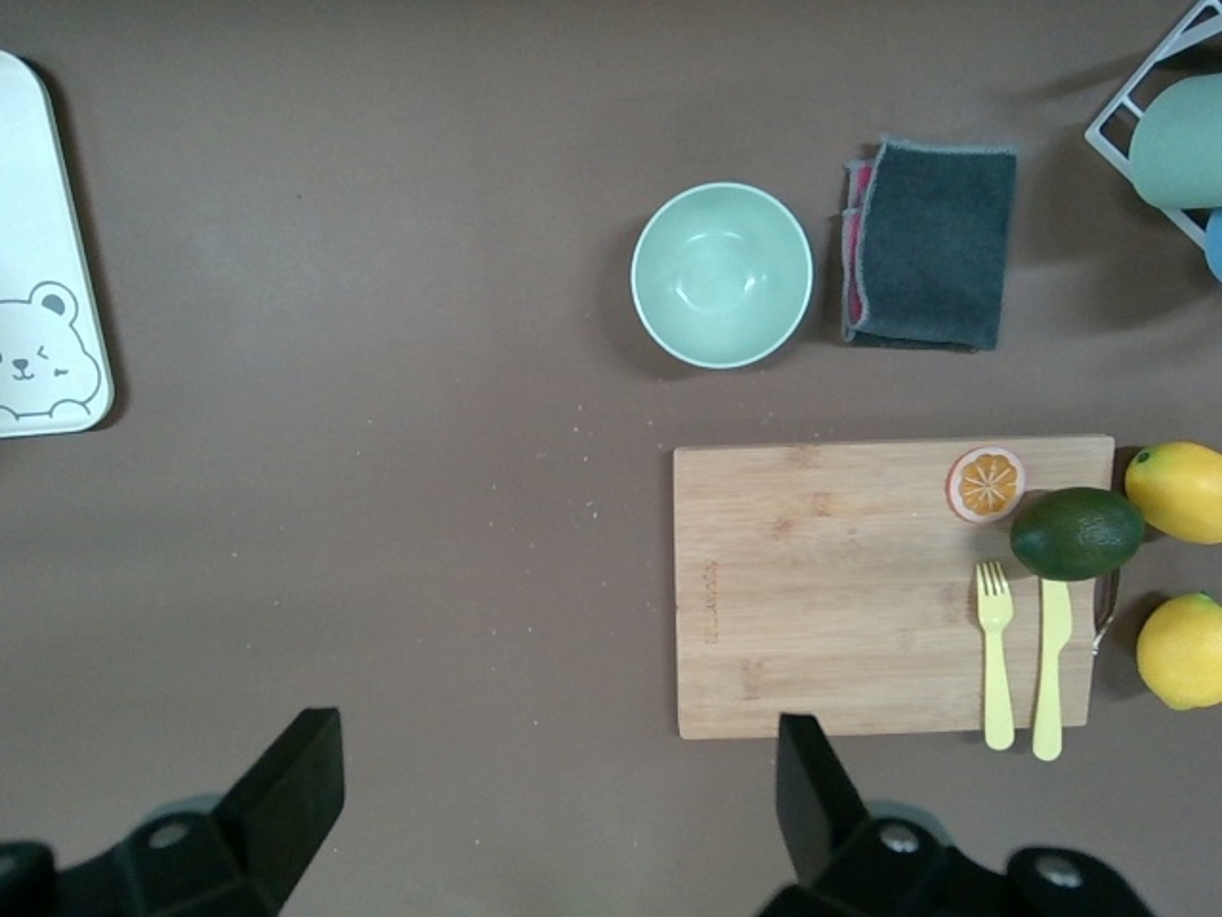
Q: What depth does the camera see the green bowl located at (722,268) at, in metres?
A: About 0.527m
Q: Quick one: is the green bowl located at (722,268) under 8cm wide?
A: No
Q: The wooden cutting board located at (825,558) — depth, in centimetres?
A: About 56.7cm
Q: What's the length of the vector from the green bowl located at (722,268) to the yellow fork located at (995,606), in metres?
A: About 0.330m
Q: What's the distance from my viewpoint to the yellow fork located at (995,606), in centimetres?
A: About 56.2cm
